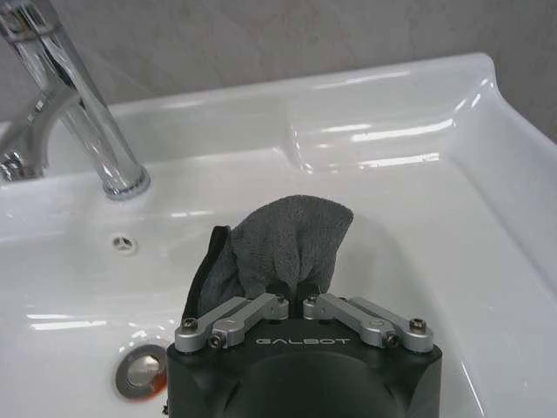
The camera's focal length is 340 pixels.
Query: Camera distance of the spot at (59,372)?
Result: 35.9 centimetres.
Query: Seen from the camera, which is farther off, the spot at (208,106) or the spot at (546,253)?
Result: The spot at (208,106).
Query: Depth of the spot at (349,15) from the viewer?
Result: 31.7 centimetres.
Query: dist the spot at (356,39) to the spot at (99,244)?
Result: 32.8 centimetres.
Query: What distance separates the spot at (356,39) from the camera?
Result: 33.1 centimetres.
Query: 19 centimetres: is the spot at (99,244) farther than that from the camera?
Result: Yes.
